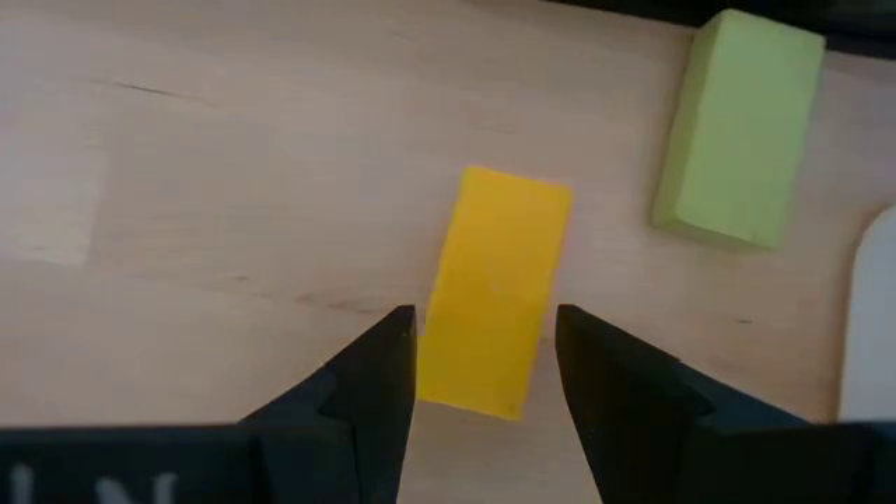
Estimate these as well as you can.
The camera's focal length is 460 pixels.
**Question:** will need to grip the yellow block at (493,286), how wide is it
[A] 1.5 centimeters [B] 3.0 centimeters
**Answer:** [B]

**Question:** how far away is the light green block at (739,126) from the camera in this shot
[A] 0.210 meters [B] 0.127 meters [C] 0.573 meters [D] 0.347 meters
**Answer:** [B]

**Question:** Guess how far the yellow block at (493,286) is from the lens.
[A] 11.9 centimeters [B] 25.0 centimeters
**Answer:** [A]

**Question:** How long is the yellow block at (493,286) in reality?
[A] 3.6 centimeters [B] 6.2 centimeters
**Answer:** [B]

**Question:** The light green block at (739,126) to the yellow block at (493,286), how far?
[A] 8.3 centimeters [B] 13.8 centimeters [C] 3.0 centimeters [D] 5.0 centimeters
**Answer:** [A]

